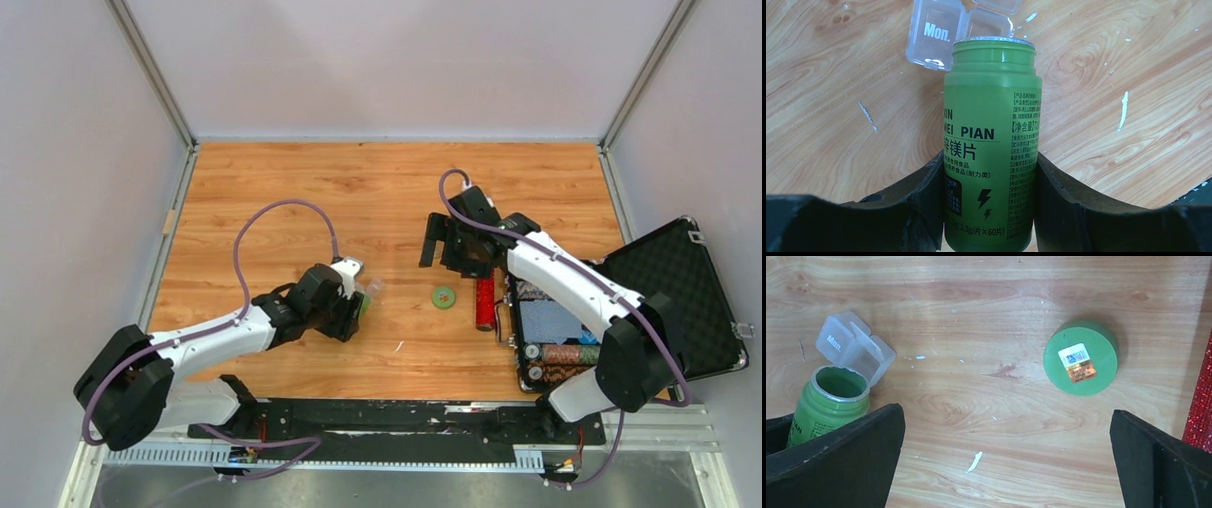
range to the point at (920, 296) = 27.5 cm
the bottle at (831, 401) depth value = 26.6 cm
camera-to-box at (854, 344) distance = 29.4 cm
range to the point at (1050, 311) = 24.0 cm
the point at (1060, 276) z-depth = 22.7 cm
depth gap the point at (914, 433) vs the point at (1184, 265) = 14.5 cm
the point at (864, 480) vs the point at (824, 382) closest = The point at (864, 480)
